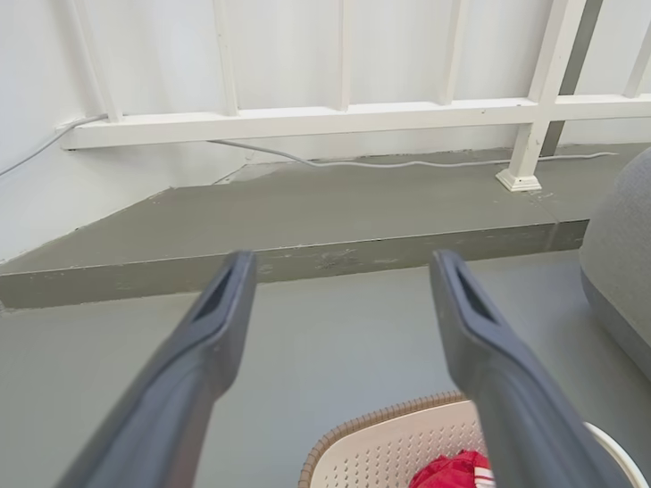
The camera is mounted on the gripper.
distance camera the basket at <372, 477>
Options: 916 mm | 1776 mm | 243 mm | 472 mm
472 mm
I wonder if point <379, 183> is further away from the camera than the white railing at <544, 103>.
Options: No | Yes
Yes
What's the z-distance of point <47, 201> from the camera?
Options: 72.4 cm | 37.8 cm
72.4 cm
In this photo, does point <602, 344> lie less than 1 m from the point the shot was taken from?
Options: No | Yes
Yes
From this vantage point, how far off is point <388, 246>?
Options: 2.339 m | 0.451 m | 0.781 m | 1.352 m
0.781 m
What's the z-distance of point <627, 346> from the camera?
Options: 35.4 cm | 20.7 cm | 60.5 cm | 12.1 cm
60.5 cm
